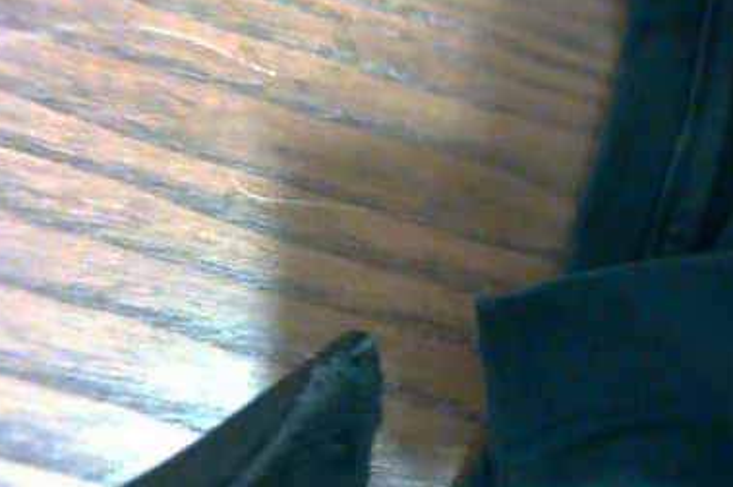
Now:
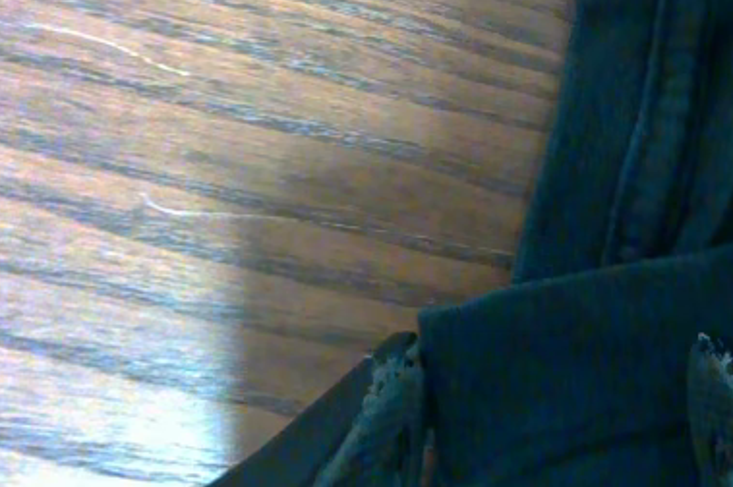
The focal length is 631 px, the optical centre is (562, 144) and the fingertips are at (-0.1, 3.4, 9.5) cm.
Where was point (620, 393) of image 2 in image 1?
[663, 380]
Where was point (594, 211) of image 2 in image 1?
[641, 209]
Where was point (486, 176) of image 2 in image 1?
[539, 175]
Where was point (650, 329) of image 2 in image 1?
[694, 321]
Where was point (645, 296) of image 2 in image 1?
[689, 289]
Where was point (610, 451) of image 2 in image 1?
[651, 433]
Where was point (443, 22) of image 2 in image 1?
[503, 31]
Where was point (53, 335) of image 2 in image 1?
[153, 304]
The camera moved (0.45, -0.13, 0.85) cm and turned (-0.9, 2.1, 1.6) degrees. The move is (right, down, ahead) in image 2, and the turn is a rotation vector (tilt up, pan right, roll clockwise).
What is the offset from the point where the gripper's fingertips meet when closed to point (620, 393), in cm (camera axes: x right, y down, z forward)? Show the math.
Same point in image 1: (663, 380)
Lens distortion: small
With the camera's turn undone = (663, 380) rotated by (0.9, -2.1, -1.6) degrees = (645, 365)
Disparity in y = 365 - 393 = -28 px
Pixels from centre = 365 - 144 = 221 px
Depth = (focal length * move down - pixels from centre * move ahead) / disparity = (631 * (-0.13) - 221 * 0.85) / (-28) = (-82.03 - 187.85) / (-28) = -269.88 / (-28) = 9.6 cm
Right of the camera = (x - centre x) * depth / focal length = (620 - 562) * 9.6 / 631 = 0.9 cm
Down from the camera = (y - centre y) * depth / focal length = (393 - 144) * 9.6 / 631 = 3.8 cm
Offset = (right, down, depth) - fingertips = (0.9, 3.8, 9.6) - (-0.1, 3.4, 9.5) = (1.0, 0.4, 0.1) cm
Between the fingers? yes
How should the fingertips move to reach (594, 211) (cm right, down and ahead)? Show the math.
Same point in image 1: (641, 209)
Lens distortion: small
With the camera's turn undone = (641, 209) rotated by (0.9, -2.1, -1.6) degrees = (619, 197)
Disparity in x = 619 - 594 = 25 px
Pixels from centre = 619 - 562 = 57 px
Depth = (focal length * move right - pixels from centre * move ahead) / disparity = (631 * 0.45 - 57 * 0.85) / 25 = (283.95 - 48.45) / 25 = 235.5 / 25 = 9.4 cm
Right of the camera = (x - centre x) * depth / focal length = (594 - 562) * 9.4 / 631 = 0.5 cm
Down from the camera = (y - centre y) * depth / focal length = (211 - 144) * 9.4 / 631 = 1.0 cm
Offset = (right, down, depth) - fingertips = (0.5, 1.0, 9.4) - (-0.1, 3.4, 9.5) = (0.6, -2.4, -0.1) cm
Between the fingers? no
